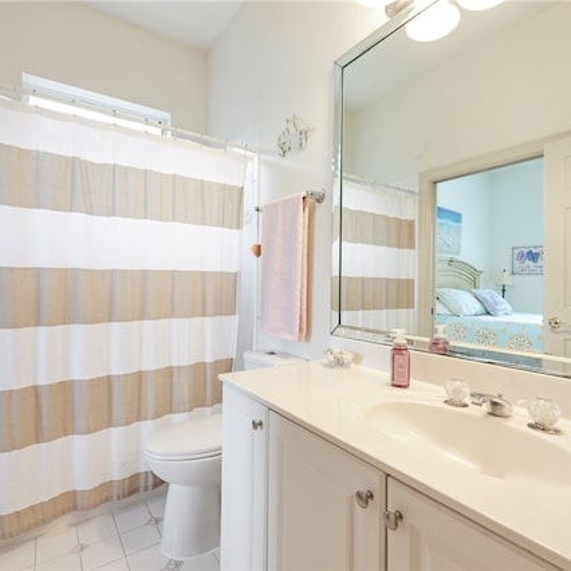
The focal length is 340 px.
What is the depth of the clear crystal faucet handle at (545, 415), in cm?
75.3
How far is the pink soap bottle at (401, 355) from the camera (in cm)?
107.7
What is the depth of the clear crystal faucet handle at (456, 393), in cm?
89.4
